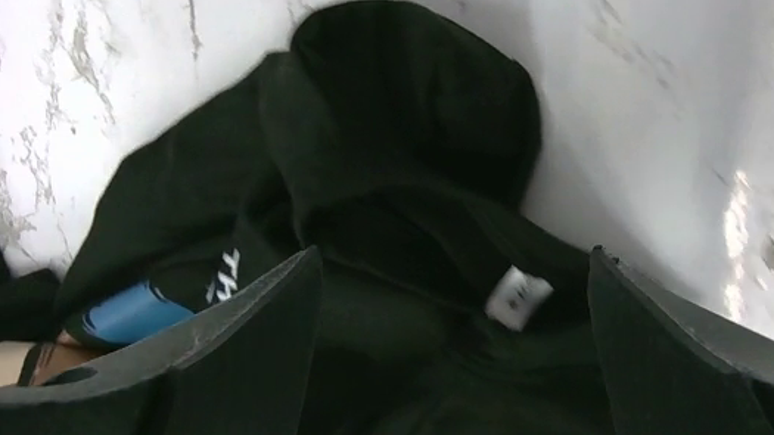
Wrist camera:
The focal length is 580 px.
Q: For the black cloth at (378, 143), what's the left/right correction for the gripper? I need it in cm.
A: left 2.3
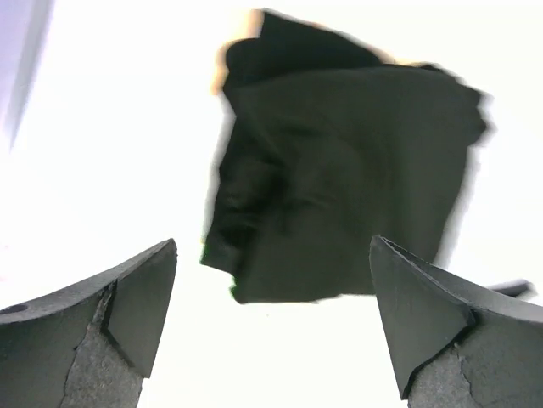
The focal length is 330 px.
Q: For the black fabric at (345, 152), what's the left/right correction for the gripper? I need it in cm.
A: right 6.6
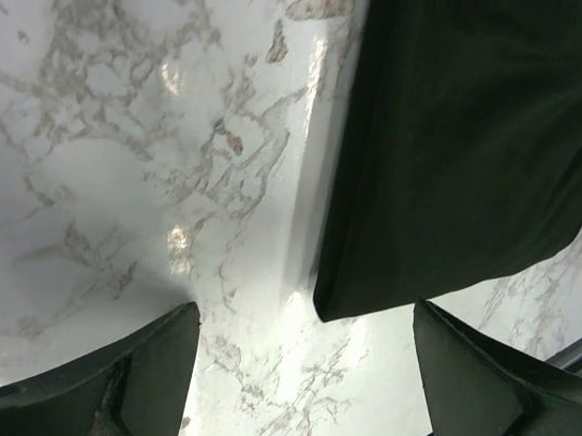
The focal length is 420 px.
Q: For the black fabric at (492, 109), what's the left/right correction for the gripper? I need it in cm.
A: right 7.5
